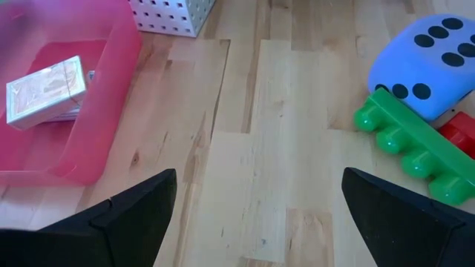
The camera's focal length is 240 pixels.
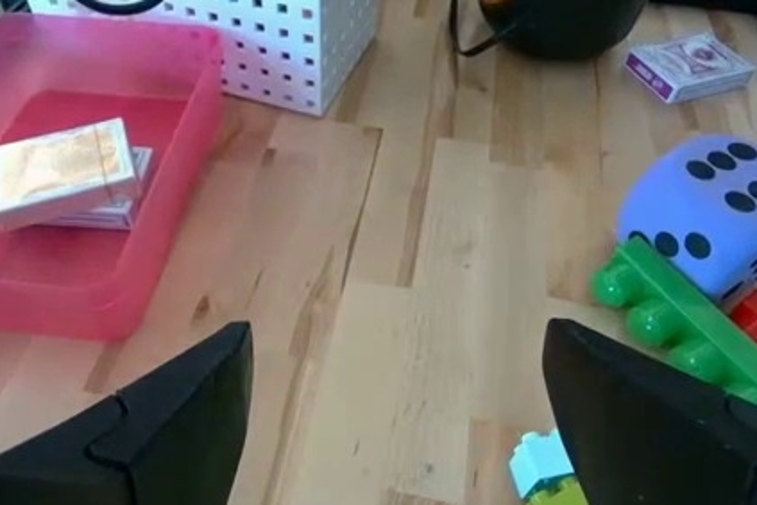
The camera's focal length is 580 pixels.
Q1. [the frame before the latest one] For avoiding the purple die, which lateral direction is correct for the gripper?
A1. left

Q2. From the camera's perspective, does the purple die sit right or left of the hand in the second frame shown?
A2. right

